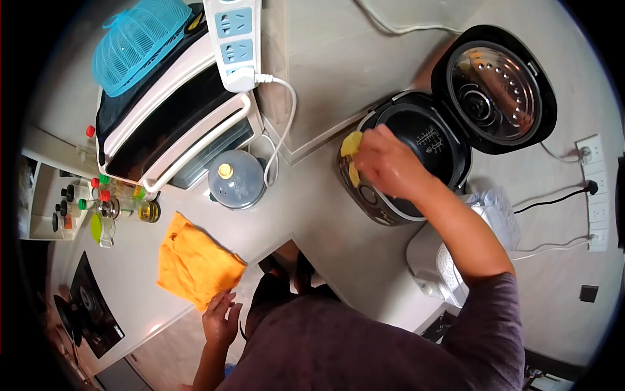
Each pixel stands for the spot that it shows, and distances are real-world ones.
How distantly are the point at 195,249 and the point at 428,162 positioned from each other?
84.2cm

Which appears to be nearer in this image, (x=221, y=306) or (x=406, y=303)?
(x=221, y=306)

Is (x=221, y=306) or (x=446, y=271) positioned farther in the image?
(x=446, y=271)

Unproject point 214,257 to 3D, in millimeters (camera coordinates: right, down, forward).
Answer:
(-304, 149, 485)

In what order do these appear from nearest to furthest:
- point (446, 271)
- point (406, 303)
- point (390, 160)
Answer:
point (390, 160), point (446, 271), point (406, 303)

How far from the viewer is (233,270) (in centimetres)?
48.4

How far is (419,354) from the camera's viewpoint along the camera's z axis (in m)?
0.182

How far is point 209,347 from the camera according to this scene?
0.990 feet

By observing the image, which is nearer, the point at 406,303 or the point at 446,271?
the point at 446,271

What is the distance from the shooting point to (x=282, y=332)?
0.954 feet

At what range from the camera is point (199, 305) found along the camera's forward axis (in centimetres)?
46.5

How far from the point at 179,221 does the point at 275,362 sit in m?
0.483

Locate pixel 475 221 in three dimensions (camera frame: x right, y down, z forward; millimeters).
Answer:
(249, 29, 259)

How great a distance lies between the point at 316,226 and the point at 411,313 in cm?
44.9

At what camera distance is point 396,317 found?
0.571 metres

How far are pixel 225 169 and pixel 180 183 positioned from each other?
0.706 feet

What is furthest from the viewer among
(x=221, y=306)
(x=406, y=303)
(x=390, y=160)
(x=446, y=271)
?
(x=406, y=303)

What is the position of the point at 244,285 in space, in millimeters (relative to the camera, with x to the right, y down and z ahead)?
(-555, 568, 1248)

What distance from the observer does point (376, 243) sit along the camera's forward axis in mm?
561

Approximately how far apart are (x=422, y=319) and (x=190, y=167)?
89.8 centimetres

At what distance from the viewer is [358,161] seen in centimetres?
36.0

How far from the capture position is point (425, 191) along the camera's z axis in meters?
0.291

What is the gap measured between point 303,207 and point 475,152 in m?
0.604
